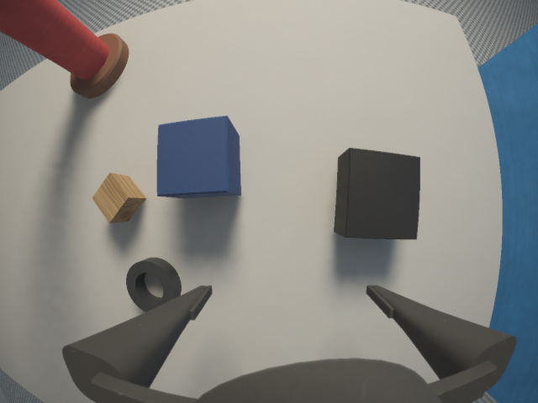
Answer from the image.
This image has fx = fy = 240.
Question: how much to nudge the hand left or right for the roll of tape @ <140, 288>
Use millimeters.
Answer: 145 millimeters to the left

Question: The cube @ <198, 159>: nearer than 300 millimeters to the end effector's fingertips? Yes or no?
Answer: yes

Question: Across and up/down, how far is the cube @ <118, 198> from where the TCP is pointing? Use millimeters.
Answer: 150 millimeters to the left, 60 millimeters up

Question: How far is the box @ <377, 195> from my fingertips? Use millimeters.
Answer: approximately 96 millimeters

